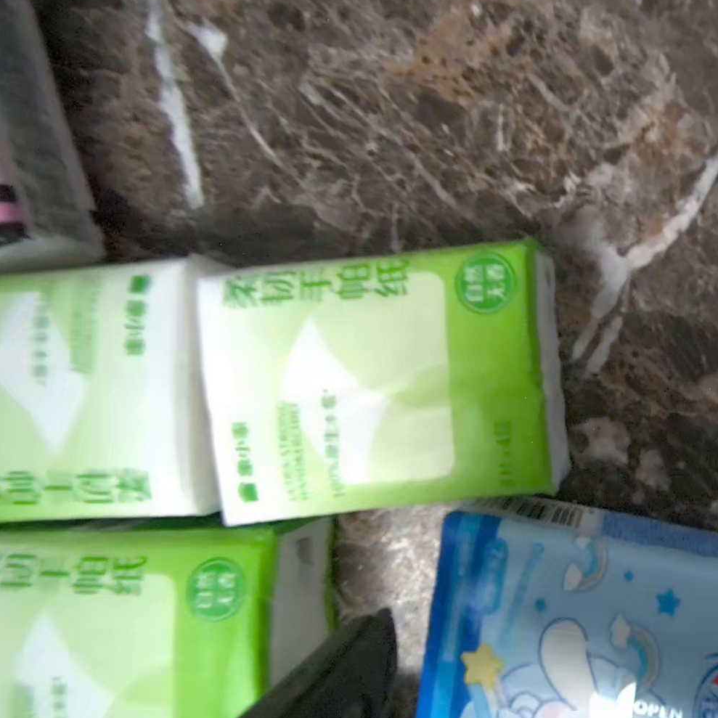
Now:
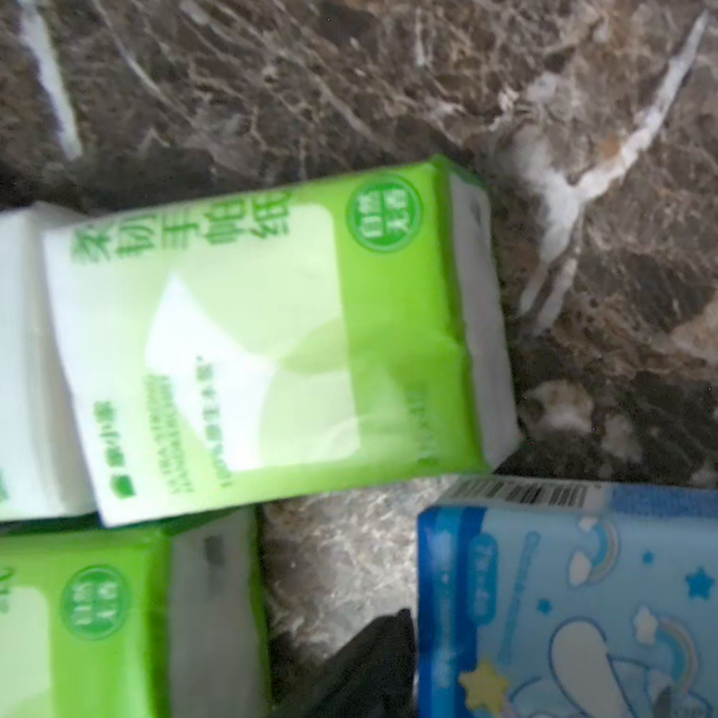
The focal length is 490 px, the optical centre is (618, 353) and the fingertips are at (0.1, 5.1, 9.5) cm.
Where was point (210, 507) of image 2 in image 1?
[318, 513]
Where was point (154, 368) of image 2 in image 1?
[286, 396]
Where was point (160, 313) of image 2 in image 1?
[294, 352]
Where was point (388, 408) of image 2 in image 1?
[479, 439]
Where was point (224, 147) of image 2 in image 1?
[327, 206]
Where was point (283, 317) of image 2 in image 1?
[397, 361]
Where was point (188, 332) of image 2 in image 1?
[317, 369]
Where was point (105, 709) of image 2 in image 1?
[217, 682]
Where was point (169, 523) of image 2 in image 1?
[278, 525]
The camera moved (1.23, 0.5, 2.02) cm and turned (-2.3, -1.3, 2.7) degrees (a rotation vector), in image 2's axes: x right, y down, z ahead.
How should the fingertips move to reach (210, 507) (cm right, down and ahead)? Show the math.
Same point in image 1: (318, 513)
Lens distortion: small
Corrected for the turn = (318, 513) rotated by (2.3, 1.3, -2.7) degrees = (344, 503)
Shift in x = 344 - 210 = 134 px
Pixels from centre = 344 - 618 = -274 px
Depth = (focal length * move right - pixels from centre * move ahead) / shift = (490 * 1.23 - (-274) * 2.02) / 134 = (602.7 - (-553.48)) / 134 = 1156.18 / 134 = 8.6 cm
Right of the camera: about -7.2 cm
Down from the camera: about 2.5 cm
Offset = (right, down, depth) - fingertips = (-7.2, 2.5, 8.6) - (0.1, 5.1, 9.5) = (-7.3, -2.6, -0.9) cm
If I closed now, would that point be between the fingertips? no
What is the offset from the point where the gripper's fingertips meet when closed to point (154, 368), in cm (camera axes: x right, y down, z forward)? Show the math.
Same point in image 1: (286, 396)
Lens distortion: small
Corrected for the turn = (286, 396) rotated by (2.3, 1.3, -2.7) degrees = (305, 391)
Shift in x = 305 - 154 = 151 px
Pixels from centre = 305 - 618 = -313 px
Depth = (focal length * move right - pixels from centre * move ahead) / shift = (490 * 1.23 - (-313) * 2.02) / 151 = (602.7 - (-632.26)) / 151 = 1234.96 / 151 = 8.2 cm
Right of the camera = (x - centre x) * depth / focal length = (154 - 618) * 8.2 / 490 = -7.8 cm
Down from the camera = (y - centre y) * depth / focal length = (368 - 353) * 8.2 / 490 = 0.3 cm
Offset = (right, down, depth) - fingertips = (-7.8, 0.3, 8.2) - (0.1, 5.1, 9.5) = (-7.9, -4.8, -1.3) cm
If I closed now, would that point be between the fingertips? no
